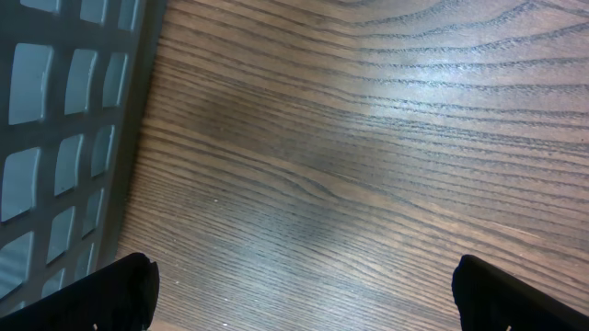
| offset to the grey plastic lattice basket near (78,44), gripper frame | left by 77 mm, up by 65 mm, forward by 44 mm |
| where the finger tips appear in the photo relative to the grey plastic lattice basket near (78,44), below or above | below |
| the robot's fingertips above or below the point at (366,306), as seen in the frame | above |
